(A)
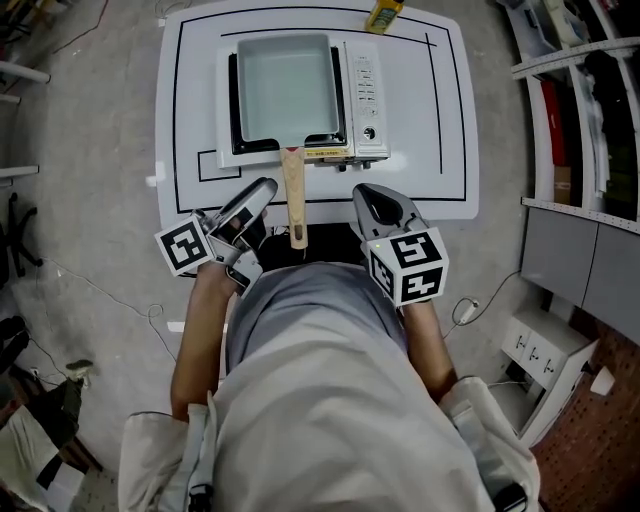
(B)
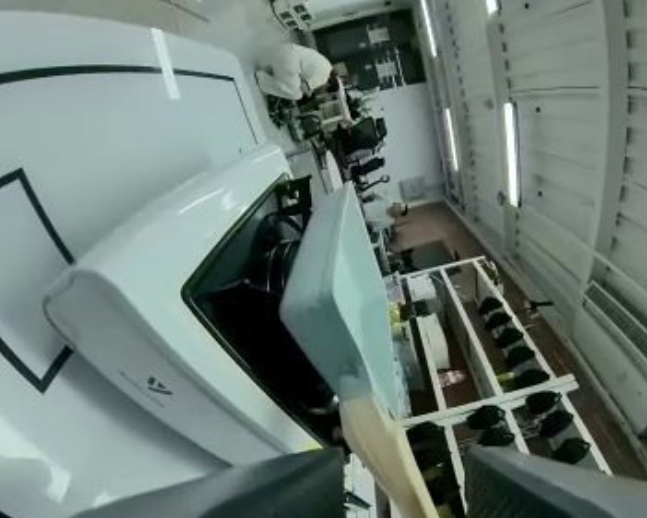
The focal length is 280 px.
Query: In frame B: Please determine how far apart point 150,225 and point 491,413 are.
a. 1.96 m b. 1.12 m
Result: a
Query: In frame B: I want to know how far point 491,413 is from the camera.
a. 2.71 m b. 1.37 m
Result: b
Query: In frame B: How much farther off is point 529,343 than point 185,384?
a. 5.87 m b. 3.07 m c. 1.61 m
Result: c
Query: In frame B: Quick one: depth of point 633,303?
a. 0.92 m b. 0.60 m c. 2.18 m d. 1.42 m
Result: d
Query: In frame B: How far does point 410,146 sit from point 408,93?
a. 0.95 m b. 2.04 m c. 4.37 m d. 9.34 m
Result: a
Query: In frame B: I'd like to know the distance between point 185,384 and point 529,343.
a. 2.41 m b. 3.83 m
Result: a
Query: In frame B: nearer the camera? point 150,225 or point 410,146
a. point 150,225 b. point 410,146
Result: a
